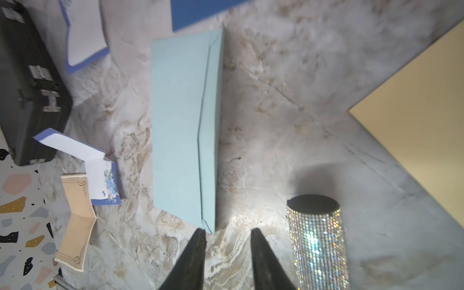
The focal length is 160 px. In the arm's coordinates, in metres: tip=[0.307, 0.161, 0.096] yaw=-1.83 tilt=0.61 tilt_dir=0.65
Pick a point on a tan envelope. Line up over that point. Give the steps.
Tan envelope: pixel (411, 120)
Where the gripper would land: (267, 190)
Error right in the image ≈ 0.097 m
Error up in the image ≈ 0.064 m
Image right, in the arm's axes = (cos(yaw), sin(yaw)) = (cos(-1.83), sin(-1.83)) = (-0.256, -0.967)
Image up, in the arm's axes = (-sin(yaw), cos(yaw)) = (0.967, -0.256)
Move = error right · image right + error up · image up = 0.097 · (-0.256, -0.967) + 0.064 · (0.967, -0.256) = (0.037, -0.110) m
New position = tip + move = (0.307, 0.161) + (0.037, -0.110) = (0.344, 0.051) m
Distance to move = √(0.037² + (-0.110)²) = 0.116 m
Lined up before moving (within 0.02 m)? 0.116 ≥ 0.02, so no
